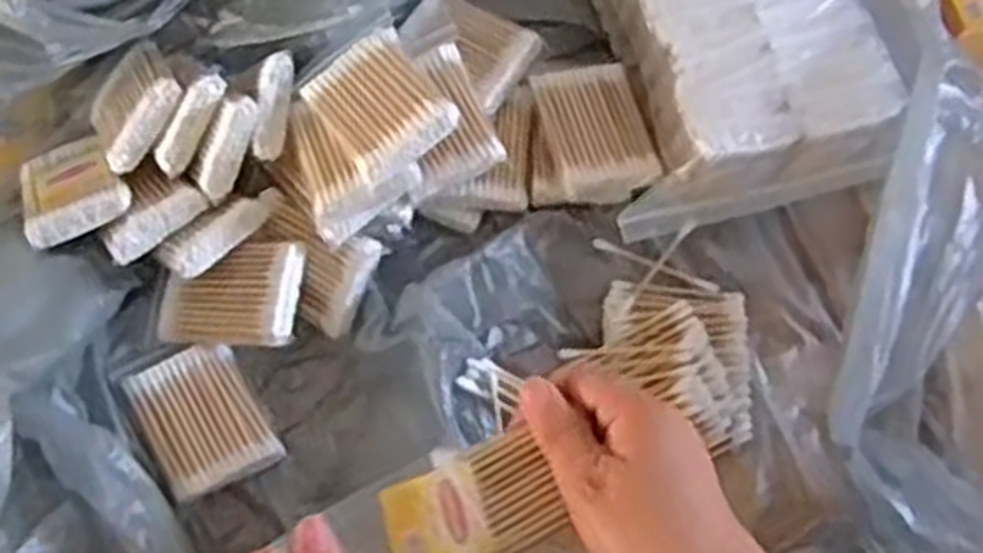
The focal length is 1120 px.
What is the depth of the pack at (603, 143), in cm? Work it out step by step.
Edge pixels: (595, 64), (595, 205)
True size: about 7.6 cm
Size in the image = 205 - 64 = 141 px
Depth = focal length * true size / size in the image = 1120 * 7.6 / 141 = 60.4 cm
